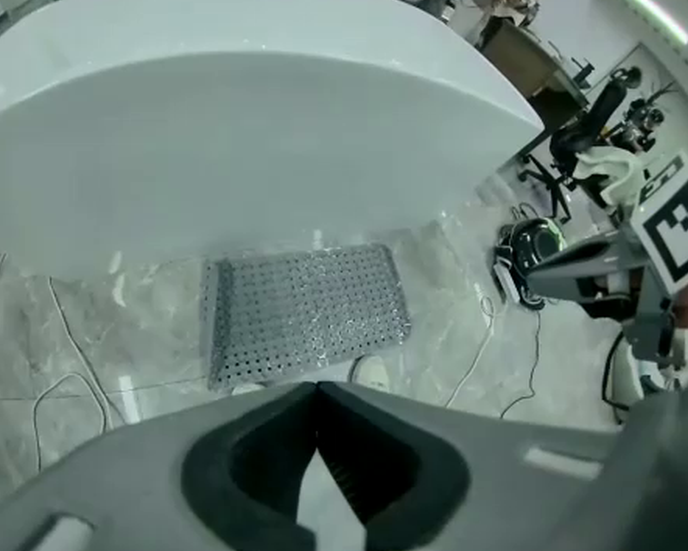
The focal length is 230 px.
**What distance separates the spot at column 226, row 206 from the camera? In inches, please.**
17.9

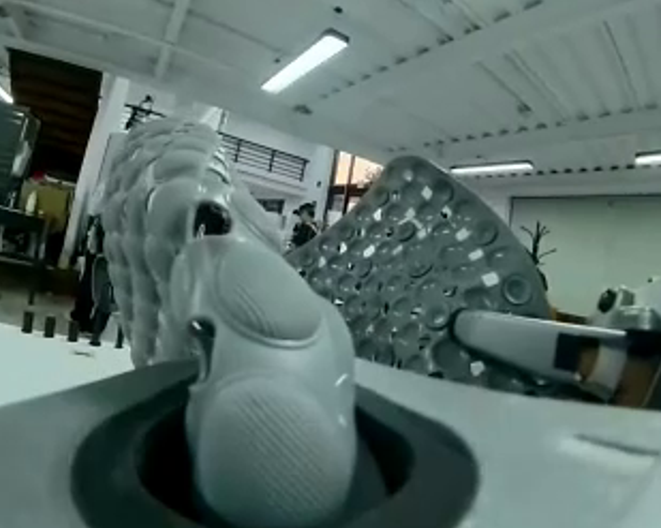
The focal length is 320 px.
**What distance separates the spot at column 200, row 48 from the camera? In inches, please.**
90.5

